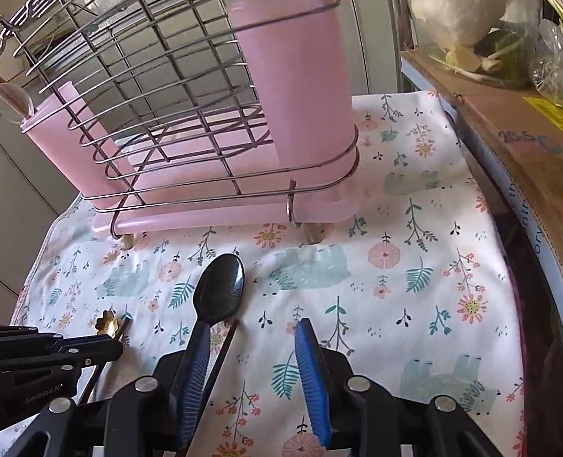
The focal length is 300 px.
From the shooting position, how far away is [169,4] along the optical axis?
68.9 cm

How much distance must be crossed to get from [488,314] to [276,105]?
0.18 metres

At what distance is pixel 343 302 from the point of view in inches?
7.20

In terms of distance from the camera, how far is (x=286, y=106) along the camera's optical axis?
158 millimetres

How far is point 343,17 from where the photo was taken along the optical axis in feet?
2.43

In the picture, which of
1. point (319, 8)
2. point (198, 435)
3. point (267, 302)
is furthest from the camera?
point (267, 302)

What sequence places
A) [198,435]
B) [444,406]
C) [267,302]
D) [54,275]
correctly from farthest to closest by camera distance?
[54,275], [267,302], [198,435], [444,406]

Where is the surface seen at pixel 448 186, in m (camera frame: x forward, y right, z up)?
(0.211, 0.135, 0.036)

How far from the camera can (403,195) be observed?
0.734ft

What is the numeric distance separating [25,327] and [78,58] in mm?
1082

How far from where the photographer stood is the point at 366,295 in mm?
181

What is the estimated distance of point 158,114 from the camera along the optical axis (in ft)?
3.29

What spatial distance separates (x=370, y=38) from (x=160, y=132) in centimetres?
80.5

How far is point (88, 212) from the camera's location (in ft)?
1.09

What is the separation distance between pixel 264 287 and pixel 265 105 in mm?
121

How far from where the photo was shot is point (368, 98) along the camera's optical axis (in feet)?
1.02

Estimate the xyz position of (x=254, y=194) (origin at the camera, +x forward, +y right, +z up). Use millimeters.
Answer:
(215, -20, 25)

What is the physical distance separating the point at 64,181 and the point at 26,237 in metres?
0.30

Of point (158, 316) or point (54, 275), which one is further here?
point (54, 275)

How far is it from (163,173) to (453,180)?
26.6 cm

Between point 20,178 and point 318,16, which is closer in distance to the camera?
point 318,16

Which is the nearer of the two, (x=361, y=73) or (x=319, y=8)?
(x=319, y=8)

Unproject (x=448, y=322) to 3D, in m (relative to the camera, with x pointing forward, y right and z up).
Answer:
(0.153, 0.103, -0.054)
